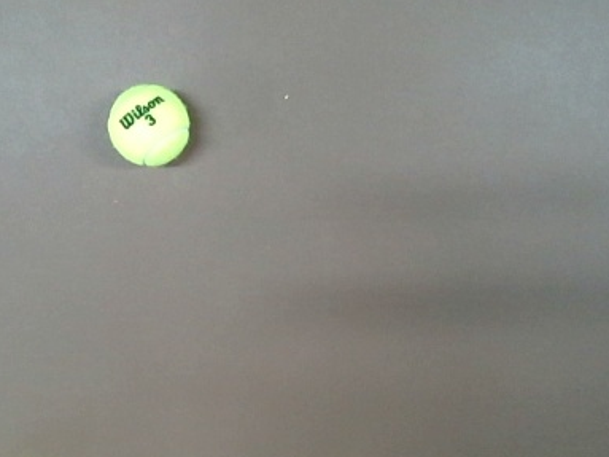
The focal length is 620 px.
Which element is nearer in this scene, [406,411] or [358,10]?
[358,10]

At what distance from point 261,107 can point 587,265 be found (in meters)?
0.35

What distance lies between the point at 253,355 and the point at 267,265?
0.09 meters

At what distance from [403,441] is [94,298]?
1.120ft

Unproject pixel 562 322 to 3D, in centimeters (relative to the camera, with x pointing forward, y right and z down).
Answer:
(62.3, 25.0, 9.3)

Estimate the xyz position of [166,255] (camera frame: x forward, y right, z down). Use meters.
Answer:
(0.576, -0.132, 0.026)

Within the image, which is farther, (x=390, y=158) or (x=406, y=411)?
(x=406, y=411)

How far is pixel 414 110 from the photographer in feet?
1.90

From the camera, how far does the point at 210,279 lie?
22.97 inches

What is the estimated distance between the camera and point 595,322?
2.053 ft

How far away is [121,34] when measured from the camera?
0.55 metres

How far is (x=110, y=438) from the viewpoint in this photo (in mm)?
597

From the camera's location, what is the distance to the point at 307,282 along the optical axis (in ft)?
1.95

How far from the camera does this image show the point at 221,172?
1.870 ft

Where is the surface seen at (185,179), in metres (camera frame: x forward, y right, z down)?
(0.568, -0.111, -0.045)

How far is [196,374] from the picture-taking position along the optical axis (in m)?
0.59

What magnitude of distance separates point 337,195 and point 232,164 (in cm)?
10.1

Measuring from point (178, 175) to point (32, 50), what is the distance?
0.17 meters

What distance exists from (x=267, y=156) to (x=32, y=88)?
0.727 ft

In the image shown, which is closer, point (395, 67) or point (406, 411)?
point (395, 67)

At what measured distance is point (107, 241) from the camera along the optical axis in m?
0.57
